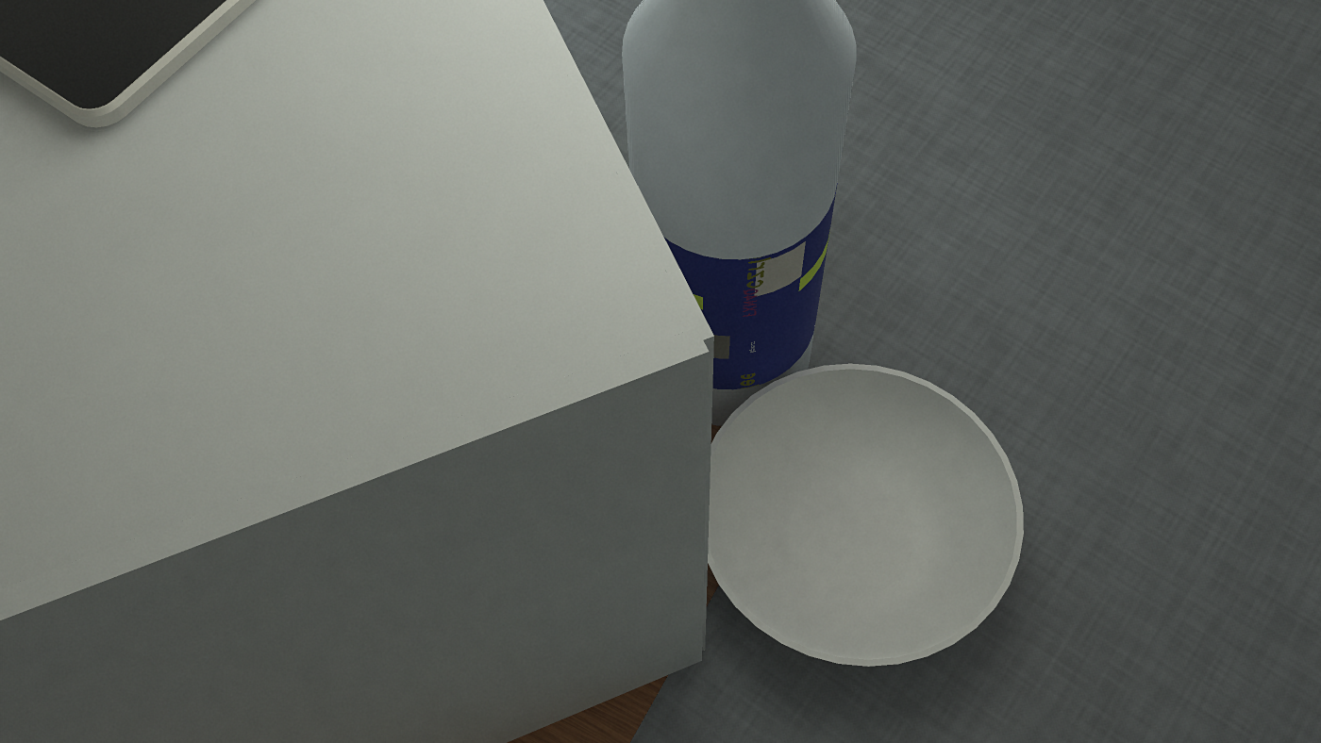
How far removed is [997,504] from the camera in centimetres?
65.2

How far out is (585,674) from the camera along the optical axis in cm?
59.5

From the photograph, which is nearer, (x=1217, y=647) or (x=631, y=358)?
(x=631, y=358)

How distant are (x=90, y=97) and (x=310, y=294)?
0.100 m

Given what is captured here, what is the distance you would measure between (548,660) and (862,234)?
319 mm

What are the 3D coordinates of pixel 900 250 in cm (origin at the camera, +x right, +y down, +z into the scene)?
(13.0, -6.6, 75.6)

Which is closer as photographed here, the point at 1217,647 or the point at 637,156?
the point at 637,156

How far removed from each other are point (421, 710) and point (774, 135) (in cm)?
26.1

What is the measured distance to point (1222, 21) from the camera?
829mm

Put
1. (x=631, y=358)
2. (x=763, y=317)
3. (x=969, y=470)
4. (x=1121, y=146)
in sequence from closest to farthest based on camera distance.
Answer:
(x=631, y=358) < (x=763, y=317) < (x=969, y=470) < (x=1121, y=146)

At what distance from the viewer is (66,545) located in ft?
1.200

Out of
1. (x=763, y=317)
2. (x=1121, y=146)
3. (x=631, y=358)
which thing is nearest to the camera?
(x=631, y=358)

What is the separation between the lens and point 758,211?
54.2cm

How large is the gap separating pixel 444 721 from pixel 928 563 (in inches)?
9.50

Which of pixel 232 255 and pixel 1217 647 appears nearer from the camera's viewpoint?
pixel 232 255

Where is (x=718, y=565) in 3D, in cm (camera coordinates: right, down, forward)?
(2.6, 8.8, 63.4)

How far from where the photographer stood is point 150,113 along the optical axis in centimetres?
43.4

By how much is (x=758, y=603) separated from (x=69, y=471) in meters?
0.344

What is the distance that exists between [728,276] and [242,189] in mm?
225

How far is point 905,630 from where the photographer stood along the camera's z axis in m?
0.640

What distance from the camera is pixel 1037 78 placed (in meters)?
0.811

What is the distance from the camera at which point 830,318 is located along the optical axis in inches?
29.02

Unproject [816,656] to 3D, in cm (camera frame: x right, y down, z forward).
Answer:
(6.8, 12.4, 60.7)
